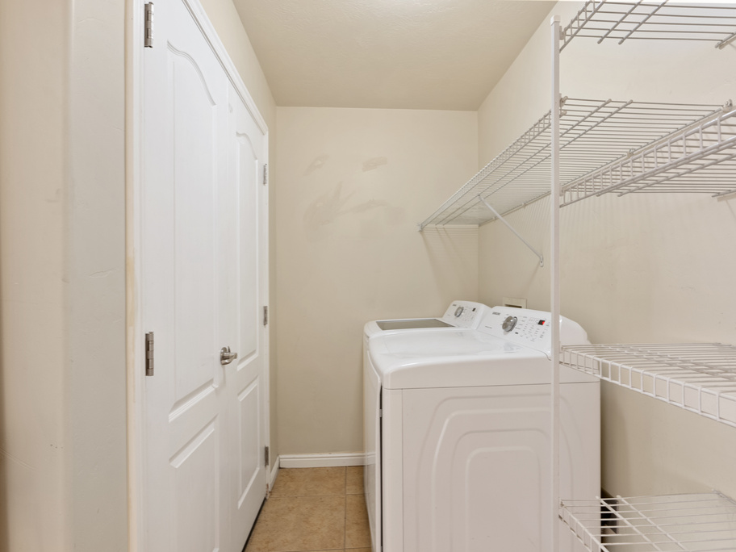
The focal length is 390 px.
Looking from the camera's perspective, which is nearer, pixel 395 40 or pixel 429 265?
pixel 395 40

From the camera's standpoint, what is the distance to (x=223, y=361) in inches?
57.9

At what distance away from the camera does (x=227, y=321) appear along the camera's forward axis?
5.10 feet

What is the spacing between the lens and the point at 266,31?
1862 mm

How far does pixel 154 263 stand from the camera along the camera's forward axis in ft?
3.27

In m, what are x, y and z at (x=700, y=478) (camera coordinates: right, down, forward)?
(0.86, 0.53, 1.00)

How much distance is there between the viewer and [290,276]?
258 centimetres

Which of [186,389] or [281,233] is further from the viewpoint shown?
[281,233]

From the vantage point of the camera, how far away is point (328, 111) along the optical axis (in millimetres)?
2609

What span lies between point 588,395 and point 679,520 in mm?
380

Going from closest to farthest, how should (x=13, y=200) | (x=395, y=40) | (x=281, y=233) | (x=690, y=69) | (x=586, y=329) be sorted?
1. (x=13, y=200)
2. (x=690, y=69)
3. (x=586, y=329)
4. (x=395, y=40)
5. (x=281, y=233)

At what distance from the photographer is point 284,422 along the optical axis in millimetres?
2578

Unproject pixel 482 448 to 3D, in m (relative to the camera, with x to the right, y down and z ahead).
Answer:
(0.37, 0.55, 1.25)

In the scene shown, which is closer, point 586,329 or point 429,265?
point 586,329

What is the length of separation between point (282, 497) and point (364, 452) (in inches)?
20.5

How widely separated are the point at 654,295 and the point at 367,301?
168 centimetres

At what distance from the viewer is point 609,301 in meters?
1.35

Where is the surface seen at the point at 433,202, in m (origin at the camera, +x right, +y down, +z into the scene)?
(0.45, -0.49, 2.64)

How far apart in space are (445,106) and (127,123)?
2156mm

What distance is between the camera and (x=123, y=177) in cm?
87

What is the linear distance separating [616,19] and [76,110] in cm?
153

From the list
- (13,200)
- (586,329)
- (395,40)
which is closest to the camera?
(13,200)

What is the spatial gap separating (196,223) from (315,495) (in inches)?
67.4
